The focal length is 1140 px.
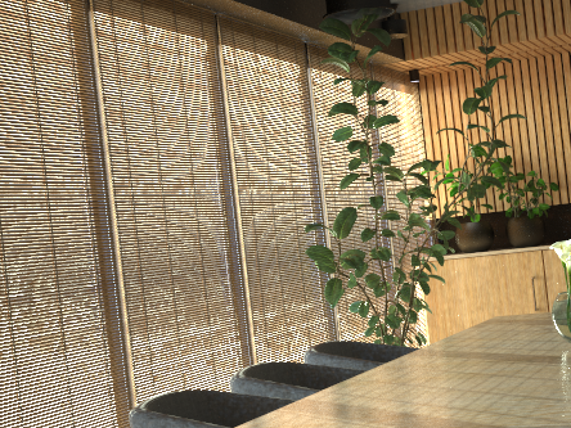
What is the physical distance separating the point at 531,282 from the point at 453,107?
2.03 m

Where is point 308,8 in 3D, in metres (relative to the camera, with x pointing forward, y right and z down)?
(8.24, 0.16, -1.48)

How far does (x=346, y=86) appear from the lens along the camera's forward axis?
9.48 m

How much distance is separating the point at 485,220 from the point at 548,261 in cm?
118

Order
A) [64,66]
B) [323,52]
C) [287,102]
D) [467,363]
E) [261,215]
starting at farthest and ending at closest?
[323,52], [287,102], [261,215], [64,66], [467,363]

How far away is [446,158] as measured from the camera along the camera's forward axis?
11241 mm

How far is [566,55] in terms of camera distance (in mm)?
10744

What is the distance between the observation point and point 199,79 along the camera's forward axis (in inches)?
280

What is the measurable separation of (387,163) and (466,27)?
2326 mm

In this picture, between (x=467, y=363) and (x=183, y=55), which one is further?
(x=183, y=55)

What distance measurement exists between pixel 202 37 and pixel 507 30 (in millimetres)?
3620

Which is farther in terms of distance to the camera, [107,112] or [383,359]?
[383,359]

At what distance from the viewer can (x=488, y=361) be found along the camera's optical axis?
190 inches

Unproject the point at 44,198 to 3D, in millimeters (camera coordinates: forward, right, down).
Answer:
(5527, -1148, -72)

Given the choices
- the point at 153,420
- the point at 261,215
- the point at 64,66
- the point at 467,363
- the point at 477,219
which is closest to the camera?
the point at 153,420

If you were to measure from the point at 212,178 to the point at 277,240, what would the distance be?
943 millimetres

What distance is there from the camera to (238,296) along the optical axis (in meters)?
7.26

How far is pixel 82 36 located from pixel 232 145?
5.44 ft

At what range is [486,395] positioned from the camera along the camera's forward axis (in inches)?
152

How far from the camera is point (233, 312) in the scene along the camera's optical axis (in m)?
7.16

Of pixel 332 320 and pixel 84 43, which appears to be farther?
pixel 332 320

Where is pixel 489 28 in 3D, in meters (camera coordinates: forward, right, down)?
(9.93, 1.78, -1.62)

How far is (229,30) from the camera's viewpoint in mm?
7583
